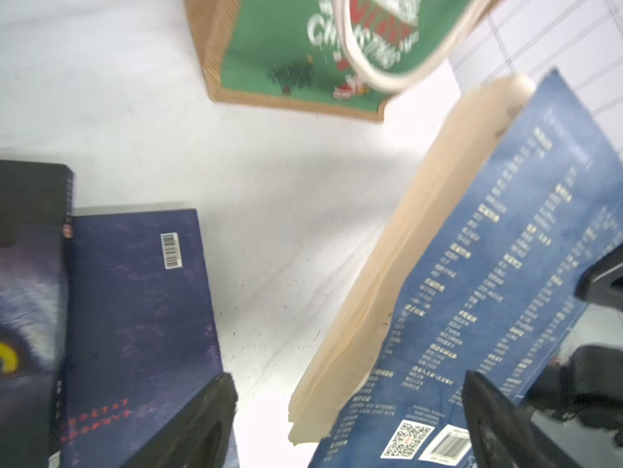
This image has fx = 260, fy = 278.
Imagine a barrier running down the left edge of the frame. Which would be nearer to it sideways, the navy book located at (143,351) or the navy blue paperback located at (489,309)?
the navy book

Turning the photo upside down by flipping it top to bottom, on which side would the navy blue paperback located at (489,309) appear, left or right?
right

